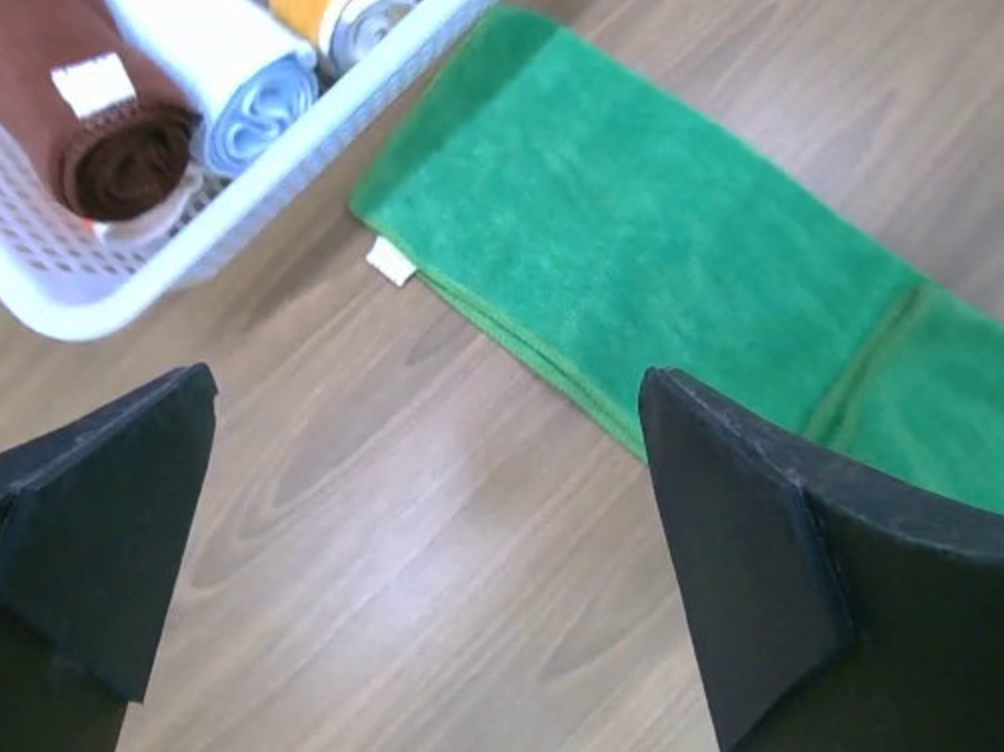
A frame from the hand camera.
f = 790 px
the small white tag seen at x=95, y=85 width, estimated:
2.6 centimetres
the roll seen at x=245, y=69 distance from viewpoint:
34.7 centimetres
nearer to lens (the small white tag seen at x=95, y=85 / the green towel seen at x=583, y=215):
The small white tag
